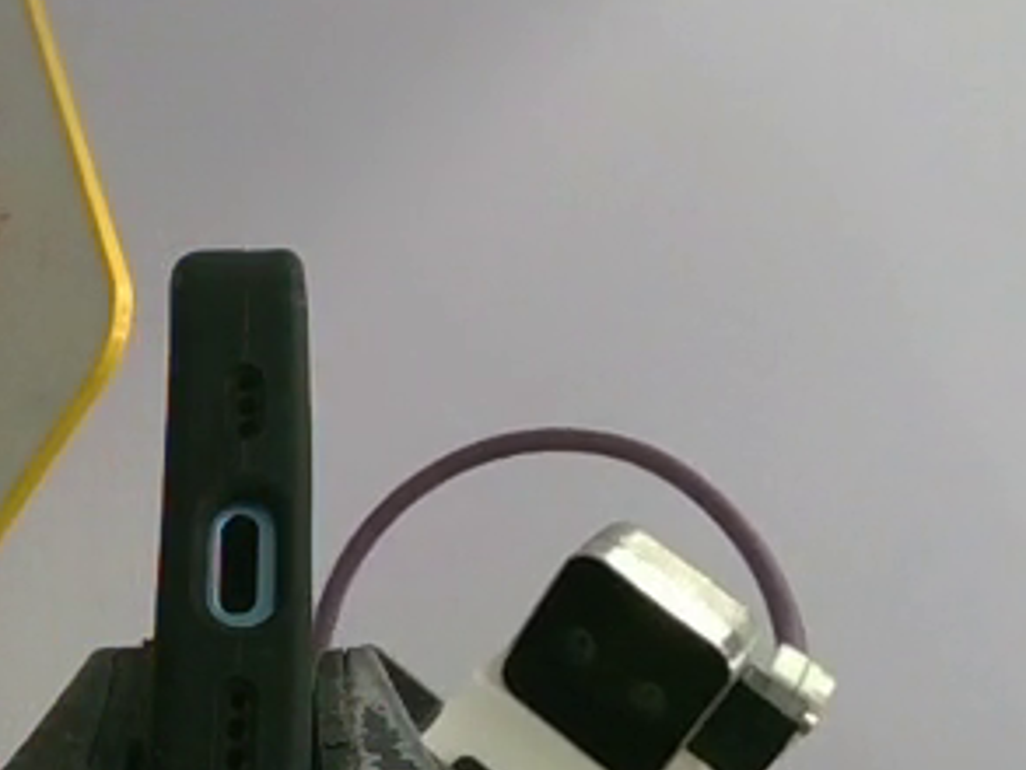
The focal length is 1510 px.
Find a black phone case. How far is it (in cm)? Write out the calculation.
Location: (236, 432)
Opposite edges: (156, 621), (309, 627)
Size in pixels = √((309 − 156)² + (627 − 621)²) = 153 px
Actual size ≈ 1.1 cm
Distance from the camera = focal length × actual size ÷ size in pixels = 1510 × 1.1 ÷ 153 = 10.9 cm
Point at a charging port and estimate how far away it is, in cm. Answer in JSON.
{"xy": [236, 579], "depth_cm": 11.3}
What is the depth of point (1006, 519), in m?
0.83
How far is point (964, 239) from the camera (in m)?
0.86
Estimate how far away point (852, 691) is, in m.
0.82
